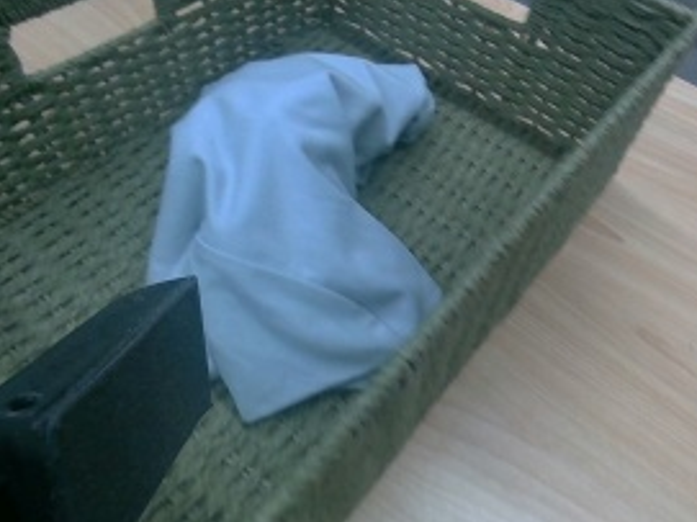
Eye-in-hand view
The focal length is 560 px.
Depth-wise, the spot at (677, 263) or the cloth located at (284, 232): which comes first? The cloth located at (284, 232).
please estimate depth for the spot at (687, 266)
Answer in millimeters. 316 mm.
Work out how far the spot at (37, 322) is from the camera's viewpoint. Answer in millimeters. 300 mm.
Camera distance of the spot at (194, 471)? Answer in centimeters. 25.5 cm.
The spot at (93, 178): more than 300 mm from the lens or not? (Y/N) Y.
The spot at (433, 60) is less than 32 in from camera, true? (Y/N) Y.
